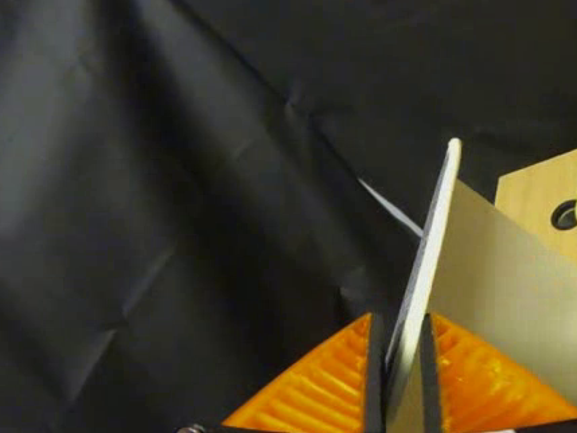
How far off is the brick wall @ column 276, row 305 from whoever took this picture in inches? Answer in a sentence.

I can't answer that: there isn't a brick wall in the photo.

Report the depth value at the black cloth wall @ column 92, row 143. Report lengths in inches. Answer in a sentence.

The depth is 31.3 inches.

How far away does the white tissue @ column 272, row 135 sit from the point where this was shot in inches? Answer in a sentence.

I can't spot any white tissue.

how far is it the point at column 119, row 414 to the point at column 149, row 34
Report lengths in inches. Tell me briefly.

35.2 inches or so.

